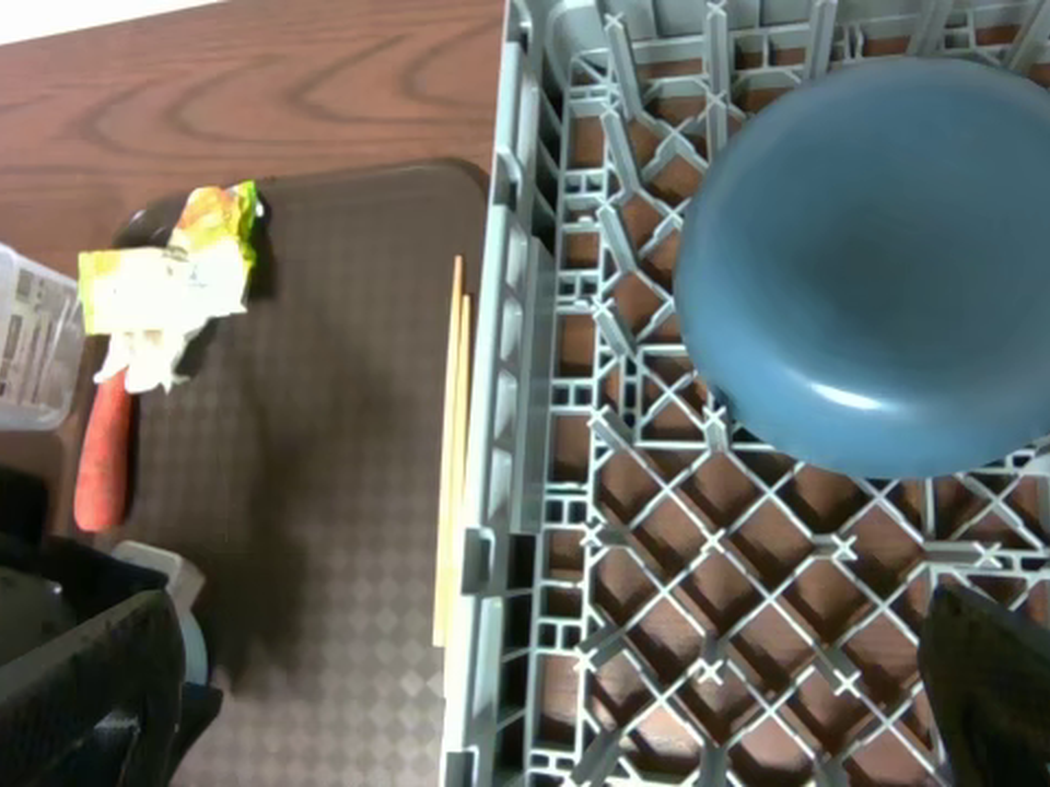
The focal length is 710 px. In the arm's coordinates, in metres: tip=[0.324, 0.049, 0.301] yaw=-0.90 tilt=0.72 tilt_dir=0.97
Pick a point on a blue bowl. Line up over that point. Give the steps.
Blue bowl: pixel (908, 263)
Where the gripper would land: (702, 595)
Gap right in the image ≈ 0.096 m
Gap up in the image ≈ 0.133 m
Image right, in the arm's axes = (cos(yaw), sin(yaw)) = (cos(-0.90), sin(-0.90)) = (0.622, -0.783)
Image up, in the arm's axes = (-sin(yaw), cos(yaw)) = (0.783, 0.622)
Move = gap right * image right + gap up * image up = 0.096 * (0.622, -0.783) + 0.133 * (0.783, 0.622) = (0.164, 0.008) m
New position = tip + move = (0.324, 0.049) + (0.164, 0.008) = (0.488, 0.057) m
Distance to move = sqrt(0.164^2 + 0.008^2) = 0.164 m
Lined up before the move (within 0.02 m)? 0.164 >= 0.02, so no
